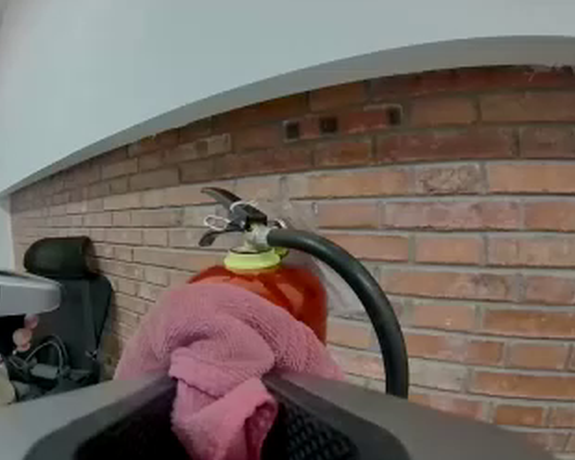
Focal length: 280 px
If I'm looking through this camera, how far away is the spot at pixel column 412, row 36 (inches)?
13
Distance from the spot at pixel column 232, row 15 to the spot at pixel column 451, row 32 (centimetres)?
36
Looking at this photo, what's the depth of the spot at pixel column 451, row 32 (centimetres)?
31
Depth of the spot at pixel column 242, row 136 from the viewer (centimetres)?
62
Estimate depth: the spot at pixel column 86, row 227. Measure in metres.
0.95
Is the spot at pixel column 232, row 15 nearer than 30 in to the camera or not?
Yes
